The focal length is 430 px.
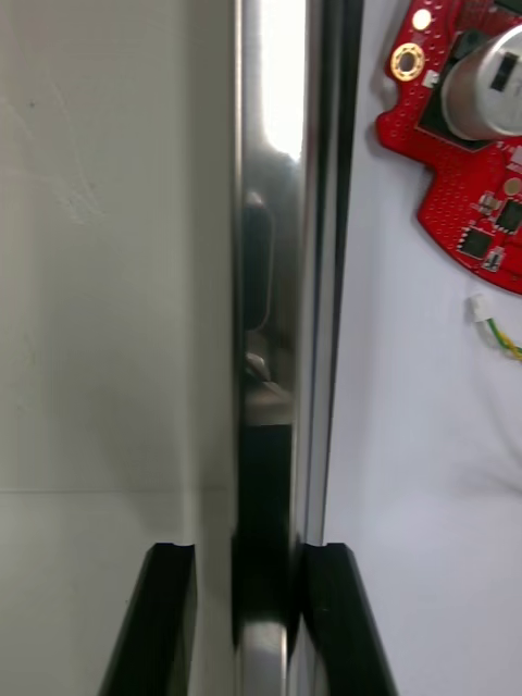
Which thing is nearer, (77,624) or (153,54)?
(153,54)

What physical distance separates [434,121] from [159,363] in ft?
0.255

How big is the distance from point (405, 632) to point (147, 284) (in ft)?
0.396

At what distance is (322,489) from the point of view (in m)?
0.108

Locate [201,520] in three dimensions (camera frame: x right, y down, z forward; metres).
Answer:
(-0.013, 0.046, 0.113)

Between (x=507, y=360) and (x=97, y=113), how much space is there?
0.108 meters

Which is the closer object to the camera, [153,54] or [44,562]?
[153,54]

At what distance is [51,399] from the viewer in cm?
10.3

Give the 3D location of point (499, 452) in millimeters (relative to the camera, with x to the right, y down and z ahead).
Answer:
(64, 27, 109)

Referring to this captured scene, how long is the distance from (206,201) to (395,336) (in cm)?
5.3

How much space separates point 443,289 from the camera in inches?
3.86

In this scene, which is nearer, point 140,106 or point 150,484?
point 140,106

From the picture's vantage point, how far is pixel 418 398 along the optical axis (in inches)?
4.11

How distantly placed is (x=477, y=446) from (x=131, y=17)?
0.124 m

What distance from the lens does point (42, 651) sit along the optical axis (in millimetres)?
121

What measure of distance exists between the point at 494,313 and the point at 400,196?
36 mm

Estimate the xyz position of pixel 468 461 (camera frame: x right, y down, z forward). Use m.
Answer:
(0.056, 0.029, 0.110)

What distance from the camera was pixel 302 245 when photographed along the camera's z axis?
69mm

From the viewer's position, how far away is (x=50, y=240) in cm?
9.4

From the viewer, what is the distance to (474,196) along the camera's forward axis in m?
0.090

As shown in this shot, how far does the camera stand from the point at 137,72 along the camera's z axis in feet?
0.283
